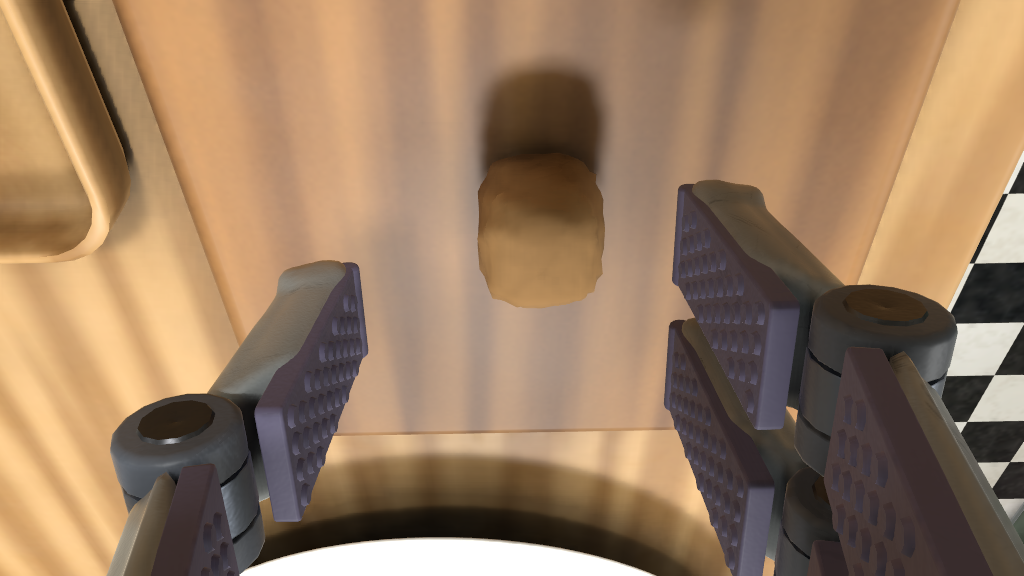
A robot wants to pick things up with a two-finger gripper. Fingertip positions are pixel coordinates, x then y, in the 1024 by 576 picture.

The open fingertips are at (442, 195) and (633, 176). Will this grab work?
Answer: Yes

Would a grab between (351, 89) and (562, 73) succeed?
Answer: No

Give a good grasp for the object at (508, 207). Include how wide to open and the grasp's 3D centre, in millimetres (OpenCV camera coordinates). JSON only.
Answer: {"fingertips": [[431, 206], [647, 204]], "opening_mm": 52, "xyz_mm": [6, -20, 191]}

